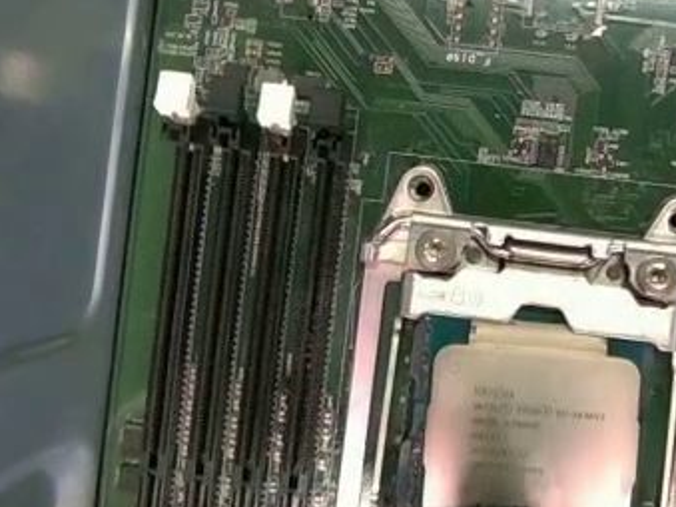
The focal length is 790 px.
- Q: distance between pixel [595, 104] and the small square cpu near [529, 434], in cm?
- Approx. 7.1 cm
- Tell me if pixel [509, 360] is nearer to the camera than 8 cm.
- No
- I'd like to know the distance between pixel [579, 98] and pixel [206, 264]. Report lengths in cm.
- Approx. 8.7 cm
- How far off is the small square cpu near [529, 434] from whoever took this picture, in cm?
- Approx. 16.0 cm
